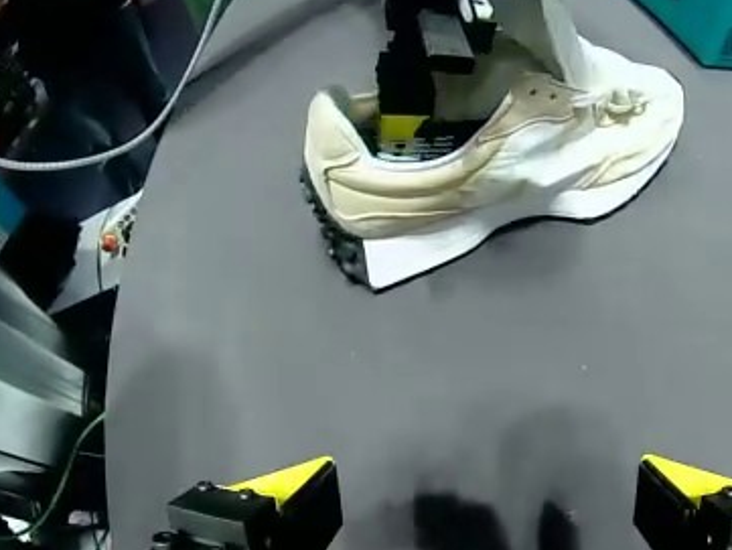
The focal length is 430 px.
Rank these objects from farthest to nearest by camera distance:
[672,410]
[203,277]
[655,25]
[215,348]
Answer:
[655,25], [203,277], [215,348], [672,410]

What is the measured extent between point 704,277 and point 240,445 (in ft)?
1.08

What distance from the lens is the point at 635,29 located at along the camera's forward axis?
0.38 meters

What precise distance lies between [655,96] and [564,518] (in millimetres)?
285

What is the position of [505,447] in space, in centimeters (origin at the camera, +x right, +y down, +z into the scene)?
(7.3, 9.4, 21.1)

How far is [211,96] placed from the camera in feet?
1.57

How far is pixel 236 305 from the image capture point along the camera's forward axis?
30.7cm

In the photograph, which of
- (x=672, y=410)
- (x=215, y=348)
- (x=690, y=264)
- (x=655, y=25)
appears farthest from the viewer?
(x=655, y=25)

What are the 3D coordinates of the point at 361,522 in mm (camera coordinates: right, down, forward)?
(-10, 135, 211)

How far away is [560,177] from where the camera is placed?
23.2cm

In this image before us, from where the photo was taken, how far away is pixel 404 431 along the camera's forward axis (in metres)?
0.23

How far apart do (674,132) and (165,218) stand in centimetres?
43.9

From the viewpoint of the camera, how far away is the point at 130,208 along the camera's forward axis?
726 millimetres

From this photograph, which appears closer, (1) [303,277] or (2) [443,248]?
(2) [443,248]

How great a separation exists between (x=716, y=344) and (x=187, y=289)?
385 mm

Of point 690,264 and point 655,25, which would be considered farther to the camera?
point 655,25

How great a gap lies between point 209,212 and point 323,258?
135mm

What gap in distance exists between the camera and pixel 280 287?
0.995ft

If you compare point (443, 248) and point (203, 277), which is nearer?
point (443, 248)

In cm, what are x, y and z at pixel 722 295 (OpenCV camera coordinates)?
(23.2, 0.9, 21.1)

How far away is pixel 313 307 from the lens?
288 millimetres

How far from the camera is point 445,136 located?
23.8 centimetres

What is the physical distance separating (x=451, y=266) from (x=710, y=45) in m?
0.39
